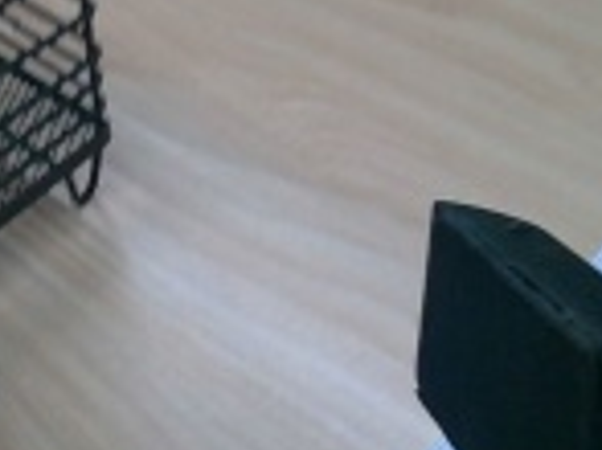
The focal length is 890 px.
**Question:** How far is point <30, 349> from me, looking through this camera? I need it in cm.
**Answer:** Roughly 23.4cm.

**Question:** farther from camera: point <157, 333> or point <313, 186>?
**Answer:** Point <313, 186>, by depth.

**Question:** How far is point <374, 182> from where the picture was taken? I need it in cm.
**Answer:** Roughly 28.2cm from the viewpoint.

